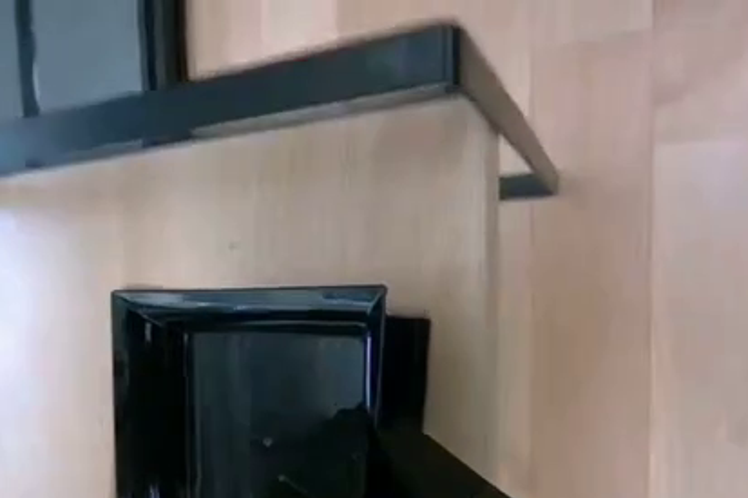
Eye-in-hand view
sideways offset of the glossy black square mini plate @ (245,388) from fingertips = 2.6 centimeters left
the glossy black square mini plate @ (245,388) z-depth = 13.3 centimeters
